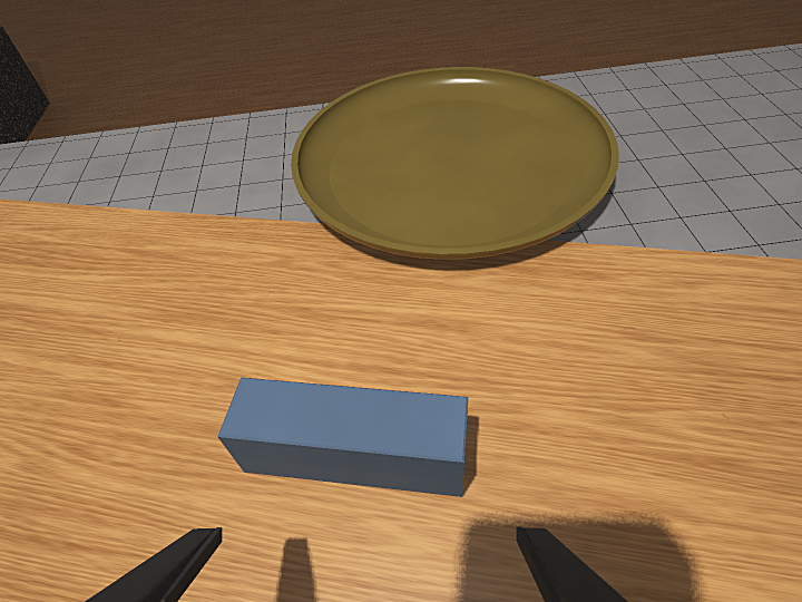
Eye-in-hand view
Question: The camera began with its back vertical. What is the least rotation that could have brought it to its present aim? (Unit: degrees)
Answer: 49 deg

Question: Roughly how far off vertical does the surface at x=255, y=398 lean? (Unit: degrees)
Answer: 90 deg

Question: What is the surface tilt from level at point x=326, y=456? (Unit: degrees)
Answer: 90 deg

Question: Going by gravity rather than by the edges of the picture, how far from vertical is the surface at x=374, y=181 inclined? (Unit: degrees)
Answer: 90 deg

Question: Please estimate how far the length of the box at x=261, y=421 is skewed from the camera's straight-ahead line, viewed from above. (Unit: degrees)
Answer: 77 deg

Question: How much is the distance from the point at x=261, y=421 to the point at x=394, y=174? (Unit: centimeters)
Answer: 20.6 centimeters

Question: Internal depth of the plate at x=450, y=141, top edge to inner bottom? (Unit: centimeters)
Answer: 1.5 centimeters

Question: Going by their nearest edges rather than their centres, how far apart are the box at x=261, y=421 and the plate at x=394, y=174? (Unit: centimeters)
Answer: 9.3 centimeters

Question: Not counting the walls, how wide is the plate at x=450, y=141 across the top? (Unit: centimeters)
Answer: 20.3 centimeters

